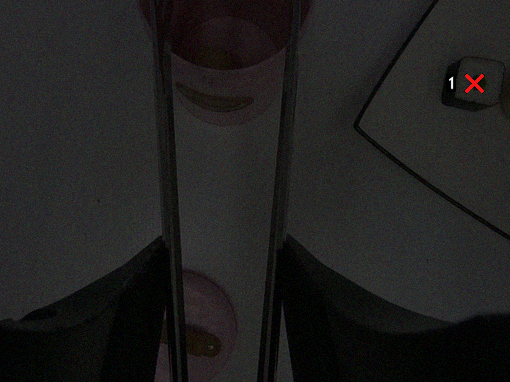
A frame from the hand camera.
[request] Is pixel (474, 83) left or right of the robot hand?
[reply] Right.
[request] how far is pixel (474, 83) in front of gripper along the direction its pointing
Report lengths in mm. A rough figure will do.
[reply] 206 mm.
